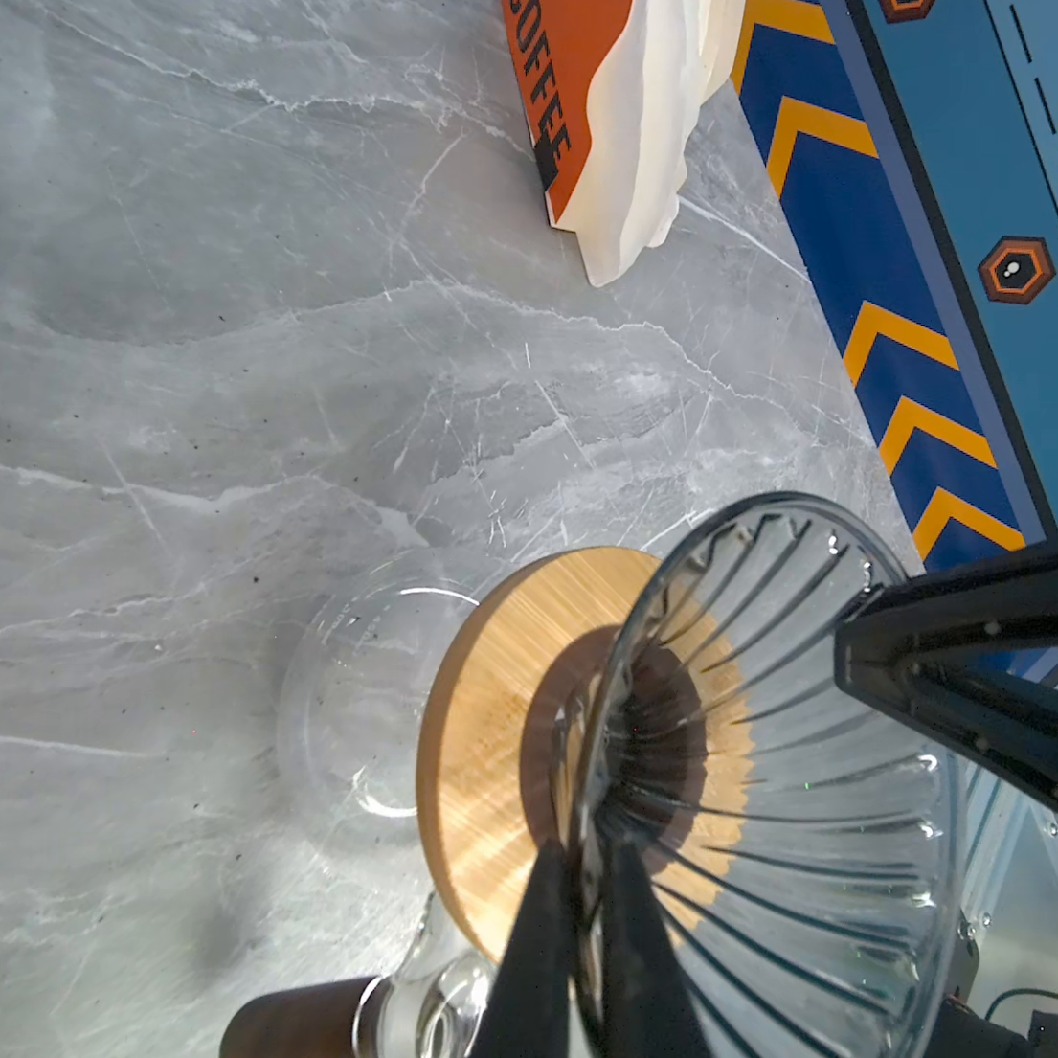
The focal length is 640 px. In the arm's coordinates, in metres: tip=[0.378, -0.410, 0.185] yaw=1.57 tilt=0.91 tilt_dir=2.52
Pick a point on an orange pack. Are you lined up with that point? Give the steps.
Orange pack: pixel (548, 74)
Spot straight below the gripper: (441, 820)
Offset right in the image ≈ 0.085 m
Offset up in the image ≈ 0.297 m
Image right, in the arm's axes = (cos(yaw), sin(yaw)) = (cos(1.57), sin(1.57)) = (0.001, 1.000)
Image up, in the arm's axes = (-sin(yaw), cos(yaw)) = (-1.000, 0.001)
Move = offset right × image right + offset up × image up = 0.085 × (0.001, 1.000) + 0.297 × (-1.000, 0.001) = (-0.297, 0.085) m
Goal = tip + move = (0.378, -0.410) + (-0.297, 0.085) = (0.081, -0.325) m
Length of the move = √((-0.297)² + 0.085²) = 0.309 m
Lined up (within 0.02 m)? 0.309 ≥ 0.02, so no
